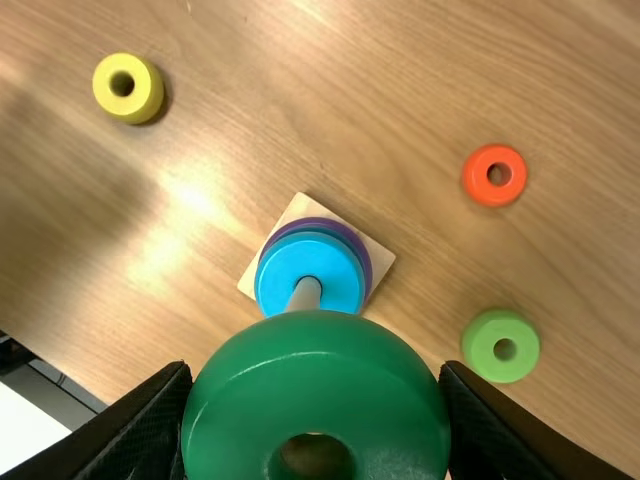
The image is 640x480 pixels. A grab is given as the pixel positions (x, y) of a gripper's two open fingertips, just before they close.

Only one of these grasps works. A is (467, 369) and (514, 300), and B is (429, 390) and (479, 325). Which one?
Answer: A

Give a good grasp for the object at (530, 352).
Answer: [[468, 374], [528, 304]]

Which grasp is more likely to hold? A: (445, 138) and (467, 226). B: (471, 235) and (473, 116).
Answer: B

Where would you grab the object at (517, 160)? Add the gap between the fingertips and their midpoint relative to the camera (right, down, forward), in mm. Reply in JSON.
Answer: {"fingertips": [[480, 131], [495, 220]], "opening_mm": 65, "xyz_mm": [127, -47, 280]}

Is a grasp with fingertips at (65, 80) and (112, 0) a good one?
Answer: No

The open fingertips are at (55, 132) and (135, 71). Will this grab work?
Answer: No

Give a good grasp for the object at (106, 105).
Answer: [[113, 132], [156, 50]]

